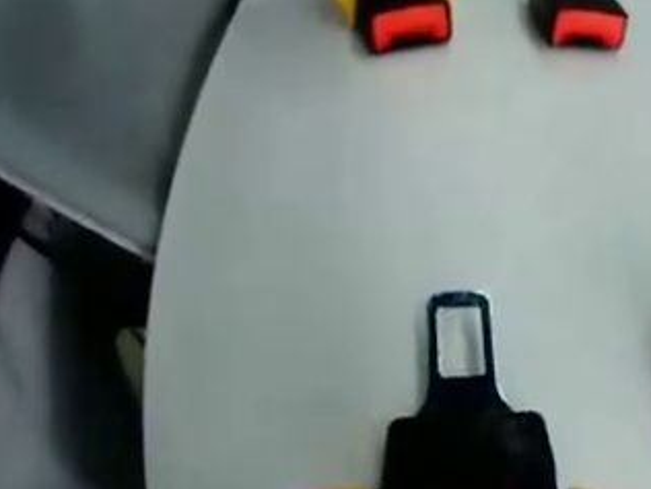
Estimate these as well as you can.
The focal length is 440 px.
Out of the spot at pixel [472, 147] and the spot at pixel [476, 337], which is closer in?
the spot at pixel [476, 337]
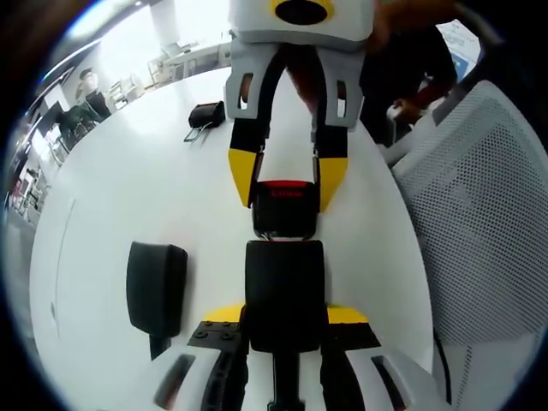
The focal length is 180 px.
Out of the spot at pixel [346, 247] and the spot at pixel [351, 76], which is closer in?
the spot at pixel [351, 76]
